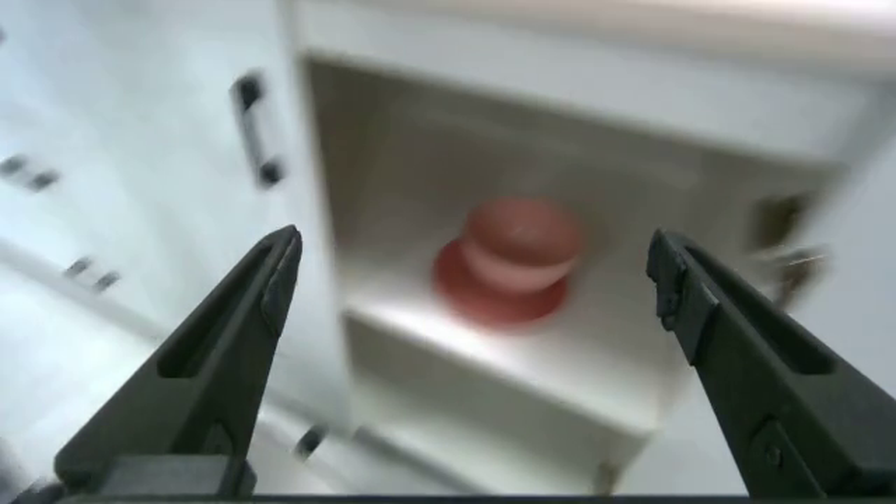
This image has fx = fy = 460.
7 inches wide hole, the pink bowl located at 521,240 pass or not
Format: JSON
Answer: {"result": true}
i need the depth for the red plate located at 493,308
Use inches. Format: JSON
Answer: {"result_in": 19.7}
